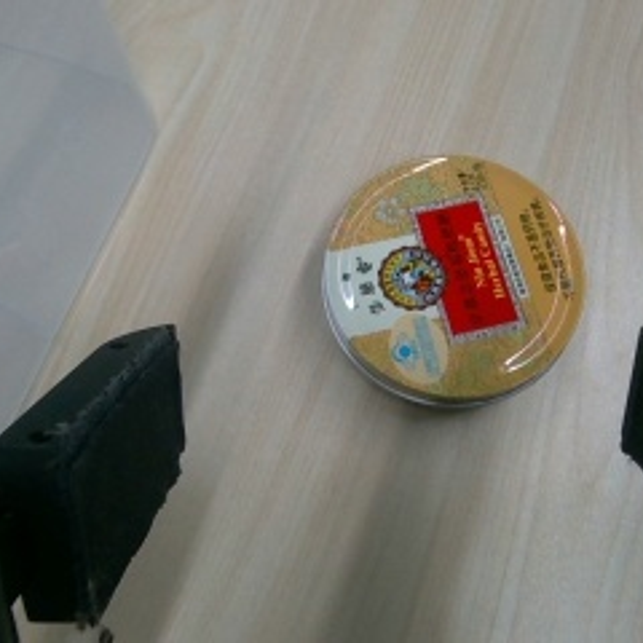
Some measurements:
Would the small round gold tin go between two walls 0.05 m apart?
=> no
camera to the small round gold tin distance pls
Report lengths in m.
=> 0.154 m
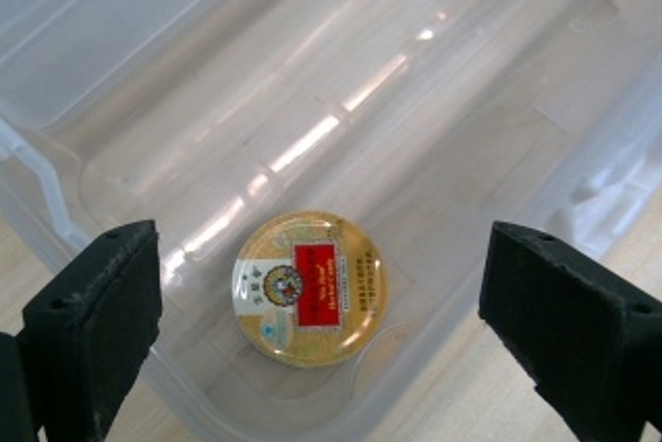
Would the round gold tin go between two walls 0.2 m apart?
=> yes
camera to the round gold tin distance pls
Report lengths in m.
=> 0.200 m
